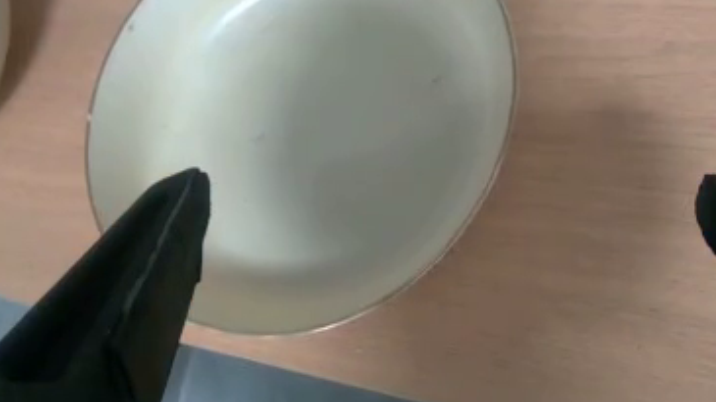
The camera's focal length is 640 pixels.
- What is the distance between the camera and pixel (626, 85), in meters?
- The camera is 0.212 meters from pixel (626, 85).
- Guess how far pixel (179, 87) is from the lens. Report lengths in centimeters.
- Pixel (179, 87) sits about 24.8 centimeters away.
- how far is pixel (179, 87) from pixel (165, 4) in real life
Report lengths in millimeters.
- I'd say 30 millimeters.
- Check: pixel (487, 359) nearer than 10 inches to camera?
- yes
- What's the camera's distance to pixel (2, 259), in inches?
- Close to 11.0 inches.
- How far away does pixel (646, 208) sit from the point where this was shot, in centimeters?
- Estimated at 19.6 centimeters.
